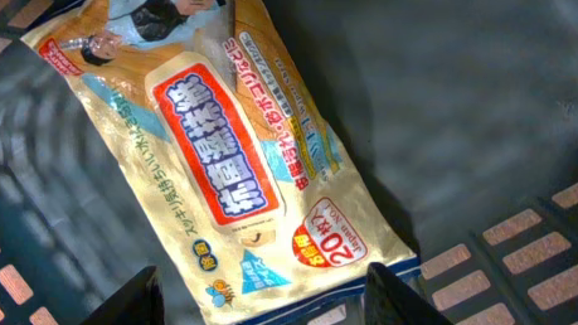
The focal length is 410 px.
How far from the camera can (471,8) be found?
0.205 meters

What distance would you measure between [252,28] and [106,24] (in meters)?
0.072

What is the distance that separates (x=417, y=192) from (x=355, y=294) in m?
0.066

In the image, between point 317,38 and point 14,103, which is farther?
point 14,103

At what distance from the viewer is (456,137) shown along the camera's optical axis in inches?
8.78

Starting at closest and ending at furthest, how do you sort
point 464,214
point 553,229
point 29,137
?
point 553,229
point 464,214
point 29,137

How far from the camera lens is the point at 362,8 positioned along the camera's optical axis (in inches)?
8.40

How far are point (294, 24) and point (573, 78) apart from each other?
0.466ft

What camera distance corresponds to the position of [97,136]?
0.249 metres

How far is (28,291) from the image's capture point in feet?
0.901

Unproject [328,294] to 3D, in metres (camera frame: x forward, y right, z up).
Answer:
(0.228, 0.021, -0.072)

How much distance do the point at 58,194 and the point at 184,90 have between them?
0.133 meters

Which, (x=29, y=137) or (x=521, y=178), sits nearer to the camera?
(x=521, y=178)

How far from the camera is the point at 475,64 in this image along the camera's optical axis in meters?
0.212

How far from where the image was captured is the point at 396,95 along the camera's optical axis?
222mm

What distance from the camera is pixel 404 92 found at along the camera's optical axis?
22.2cm

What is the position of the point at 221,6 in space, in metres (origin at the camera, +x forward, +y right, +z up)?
(0.187, -0.032, 0.073)

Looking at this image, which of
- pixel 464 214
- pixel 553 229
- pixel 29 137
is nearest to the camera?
pixel 553 229

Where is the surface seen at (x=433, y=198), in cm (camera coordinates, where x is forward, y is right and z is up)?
(23.3, 8.0, -2.0)

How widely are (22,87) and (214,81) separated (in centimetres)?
13.5

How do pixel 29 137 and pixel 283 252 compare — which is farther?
pixel 29 137

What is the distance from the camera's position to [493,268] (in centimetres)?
20.8
